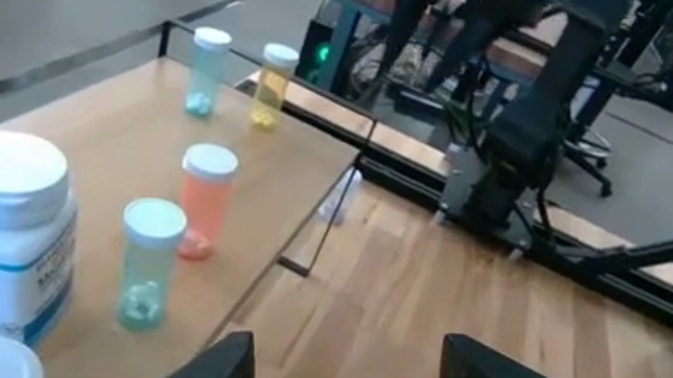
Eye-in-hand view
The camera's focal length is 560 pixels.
Let's figure out how wide the green vial at (151,260) is. Give it in mm.

21 millimetres.

Measure the pink-red vial at (205,200) for me, longest side. Give it in mm.

64 millimetres.

Tell me if the pink-red vial at (205,200) would slide into a 50 millimetres opening without touching the sides.

Yep.

between the blue-green vial at (210,67) and the green vial at (151,260) which is further from camera

The blue-green vial.

Work out whether the yellowish vial at (278,81) or the broad white blue-labelled bottle at (9,234) is the more distant one.

The yellowish vial.

Range to the pink-red vial at (205,200), in mm?

289 millimetres.

